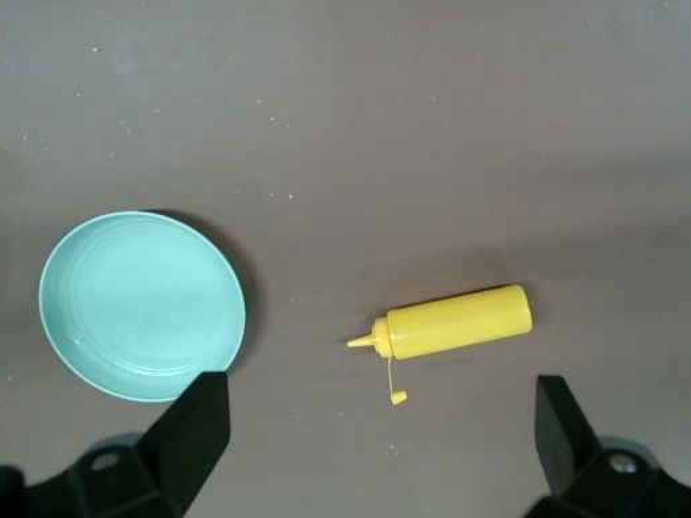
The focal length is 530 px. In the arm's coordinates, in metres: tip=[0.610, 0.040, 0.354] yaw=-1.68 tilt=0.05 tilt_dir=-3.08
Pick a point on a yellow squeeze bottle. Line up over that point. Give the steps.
Yellow squeeze bottle: at (475, 318)
Spot straight below the gripper: (404, 196)
Offset right in the picture ≈ 0.066 m
Offset up in the picture ≈ -0.113 m
Picture right, in the arm's axes = (cos(yaw), sin(yaw)) = (cos(-1.68), sin(-1.68)) = (-0.109, -0.994)
Picture up, in the arm's axes = (-sin(yaw), cos(yaw)) = (0.994, -0.109)
Move = offset right × picture right + offset up × picture up = 0.066 × (-0.109, -0.994) + (-0.113) × (0.994, -0.109) = (-0.120, -0.053) m
Target = tip + move = (0.610, 0.040) + (-0.120, -0.053) = (0.490, -0.013) m
Distance to move = √((-0.120)² + (-0.053)²) = 0.131 m
Lined up already (within 0.02 m)? 0.131 ≥ 0.02, so no
